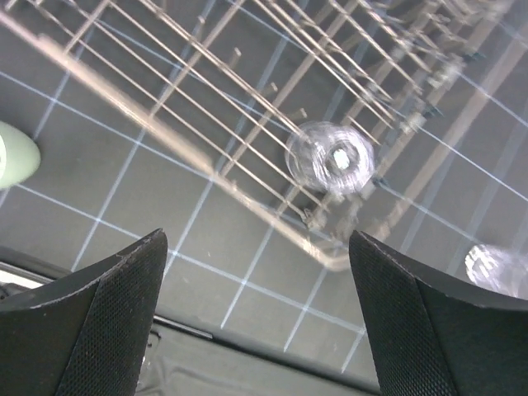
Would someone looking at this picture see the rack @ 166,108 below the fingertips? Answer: No.
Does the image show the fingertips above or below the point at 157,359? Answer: The fingertips appear above the point at 157,359 in the image.
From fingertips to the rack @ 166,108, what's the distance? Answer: It's 0.316 m.
